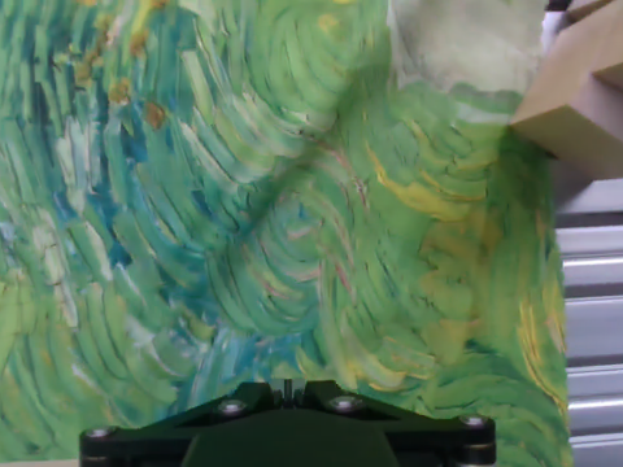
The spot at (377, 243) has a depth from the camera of 31.8 cm.
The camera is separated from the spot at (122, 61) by 30.2 cm.
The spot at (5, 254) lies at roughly 29.9 cm from the camera.
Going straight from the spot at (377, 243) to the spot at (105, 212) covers 14.4 cm.
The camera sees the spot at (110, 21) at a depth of 30.1 cm.
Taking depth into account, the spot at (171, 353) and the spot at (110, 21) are 17.6 cm apart.
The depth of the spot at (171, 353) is 30.9 cm.
